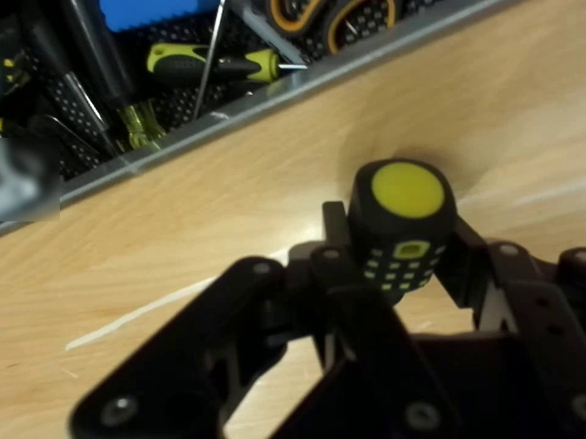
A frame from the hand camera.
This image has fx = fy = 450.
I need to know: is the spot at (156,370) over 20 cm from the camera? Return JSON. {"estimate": false}
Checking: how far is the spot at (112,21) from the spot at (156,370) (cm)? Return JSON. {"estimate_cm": 29.1}
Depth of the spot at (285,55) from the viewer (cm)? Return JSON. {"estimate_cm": 31.6}
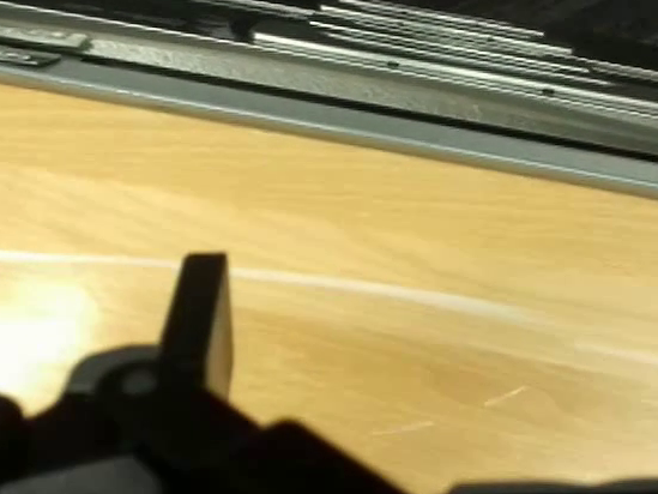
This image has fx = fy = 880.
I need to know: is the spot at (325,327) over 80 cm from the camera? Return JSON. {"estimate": false}
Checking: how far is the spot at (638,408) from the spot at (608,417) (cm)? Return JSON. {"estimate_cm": 1.4}
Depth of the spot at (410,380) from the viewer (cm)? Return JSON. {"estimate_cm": 39.9}
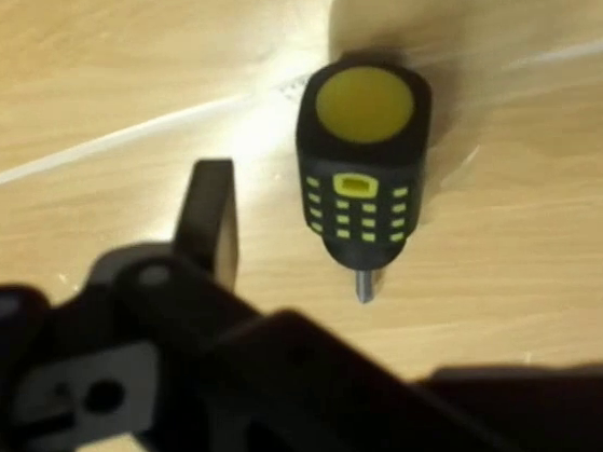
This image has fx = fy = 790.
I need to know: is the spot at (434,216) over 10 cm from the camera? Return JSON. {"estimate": true}
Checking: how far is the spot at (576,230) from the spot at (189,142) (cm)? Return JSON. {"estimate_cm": 13.6}
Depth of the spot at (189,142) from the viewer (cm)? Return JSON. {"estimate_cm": 27.0}
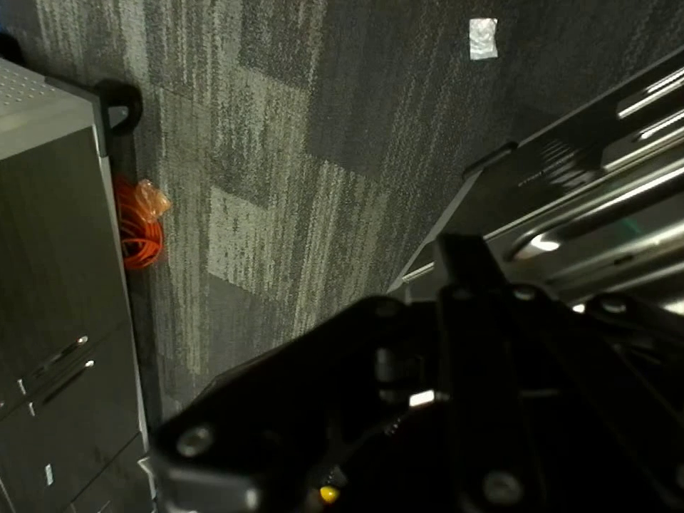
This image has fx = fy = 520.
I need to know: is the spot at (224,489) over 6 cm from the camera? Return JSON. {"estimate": true}
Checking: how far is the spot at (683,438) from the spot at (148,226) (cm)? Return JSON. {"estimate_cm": 161.6}
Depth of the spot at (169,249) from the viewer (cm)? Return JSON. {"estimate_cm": 162.4}
